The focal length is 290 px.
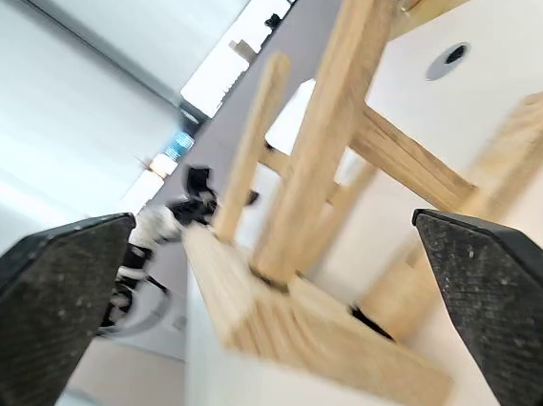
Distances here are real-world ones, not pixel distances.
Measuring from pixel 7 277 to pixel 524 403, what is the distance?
0.330 ft

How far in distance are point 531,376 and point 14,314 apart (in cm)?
9.6

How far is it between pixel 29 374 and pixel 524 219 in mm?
250

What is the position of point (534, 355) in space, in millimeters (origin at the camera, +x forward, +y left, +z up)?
(54, -50, -29)

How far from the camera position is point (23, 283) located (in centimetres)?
5.2

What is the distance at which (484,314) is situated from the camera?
67mm

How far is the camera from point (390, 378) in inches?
5.75

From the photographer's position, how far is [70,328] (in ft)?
0.212

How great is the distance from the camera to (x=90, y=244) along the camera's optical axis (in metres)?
0.074

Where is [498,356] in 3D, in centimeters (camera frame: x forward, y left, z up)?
(6.3, -5.0, -3.4)

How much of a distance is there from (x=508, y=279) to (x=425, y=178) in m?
0.141

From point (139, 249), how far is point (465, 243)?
488 millimetres

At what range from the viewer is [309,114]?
0.140m

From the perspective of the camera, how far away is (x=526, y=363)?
0.182 ft

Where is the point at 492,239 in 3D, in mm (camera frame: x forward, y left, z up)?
(63, -48, -8)

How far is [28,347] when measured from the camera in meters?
0.052

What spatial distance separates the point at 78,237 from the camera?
70 mm

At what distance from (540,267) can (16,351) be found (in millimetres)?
97
